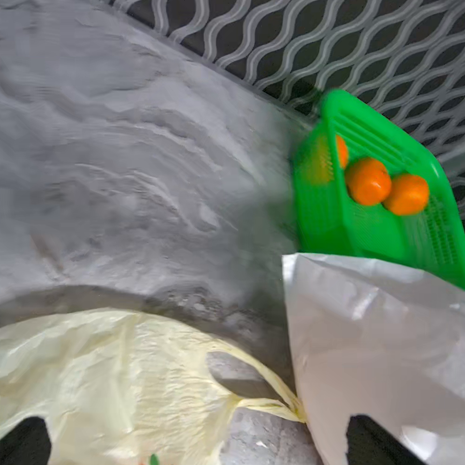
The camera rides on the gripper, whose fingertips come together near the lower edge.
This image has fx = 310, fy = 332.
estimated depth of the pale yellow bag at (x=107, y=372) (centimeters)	25.2
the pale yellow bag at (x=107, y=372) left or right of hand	left
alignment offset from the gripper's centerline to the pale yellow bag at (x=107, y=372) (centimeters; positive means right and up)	-7.6, -10.2
